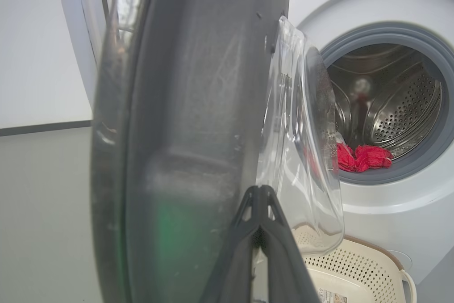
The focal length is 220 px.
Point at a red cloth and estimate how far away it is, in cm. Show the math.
Location: (373, 157)
Edge pixels: (364, 170), (365, 144)
Apparent size = √((365 − 364)² + (170 − 144)²) = 26 px
Real size ≈ 6.6 cm
Distance = focal length × real size / apparent size = 220 × 6.6 / 26 = 55.8 cm
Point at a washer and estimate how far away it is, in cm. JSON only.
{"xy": [414, 202], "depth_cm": 48.3}
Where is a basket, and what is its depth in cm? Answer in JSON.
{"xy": [359, 274], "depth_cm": 59.0}
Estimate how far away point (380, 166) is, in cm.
51.4
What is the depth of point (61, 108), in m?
1.211
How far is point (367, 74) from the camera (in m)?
0.697
